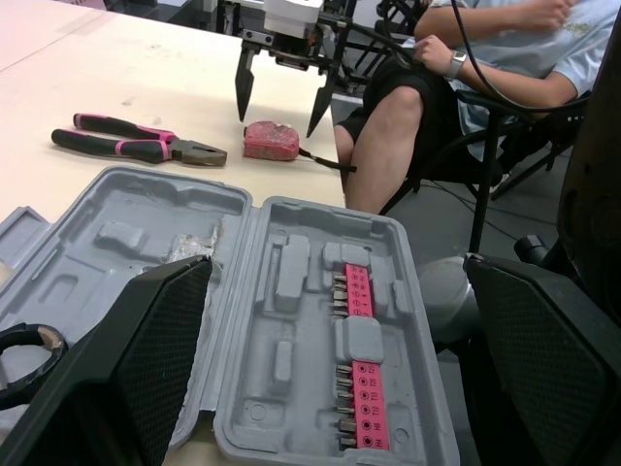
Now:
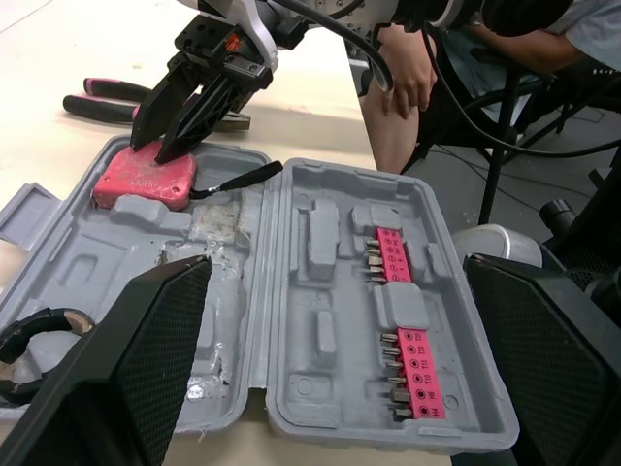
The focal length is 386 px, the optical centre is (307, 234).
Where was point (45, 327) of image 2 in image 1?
[18, 341]
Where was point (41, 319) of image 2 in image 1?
[16, 333]
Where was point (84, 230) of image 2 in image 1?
[69, 252]
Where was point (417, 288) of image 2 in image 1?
[377, 323]
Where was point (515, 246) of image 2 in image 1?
hidden
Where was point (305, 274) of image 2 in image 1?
[271, 305]
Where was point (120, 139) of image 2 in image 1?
[114, 169]
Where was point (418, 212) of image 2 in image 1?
[390, 250]
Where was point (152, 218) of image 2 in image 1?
[133, 245]
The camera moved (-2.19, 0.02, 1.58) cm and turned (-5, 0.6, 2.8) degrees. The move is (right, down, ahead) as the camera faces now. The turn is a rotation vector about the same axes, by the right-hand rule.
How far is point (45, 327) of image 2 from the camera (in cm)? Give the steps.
In image 1: (18, 341)
Lens distortion: small
Without the rotation = (18, 341) rotated by (5, -0.6, -2.8) degrees = (23, 320)
Parallax in x = 23 − 45 = -22 px
Pixels from centre = 23 − 307 = -284 px
Depth = (focal length × move right − pixels from centre × move ahead) ÷ parallax = (386 × (-2.19) − (-284) × 1.58) ÷ (-22) = (-845.34 − (-448.72)) ÷ (-22) = -396.62 ÷ (-22) = 18.0 cm
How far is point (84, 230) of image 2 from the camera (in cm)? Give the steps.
In image 1: (69, 252)
Lens distortion: small
Without the rotation = (69, 252) rotated by (5, -0.6, -2.8) degrees = (64, 230)
Parallax in x = 64 − 84 = -20 px
Pixels from centre = 64 − 307 = -243 px
Depth = (focal length × move right − pixels from centre × move ahead) ÷ parallax = (386 × (-2.19) − (-243) × 1.58) ÷ (-20) = (-845.34 − (-383.94)) ÷ (-20) = -461.4 ÷ (-20) = 23.1 cm
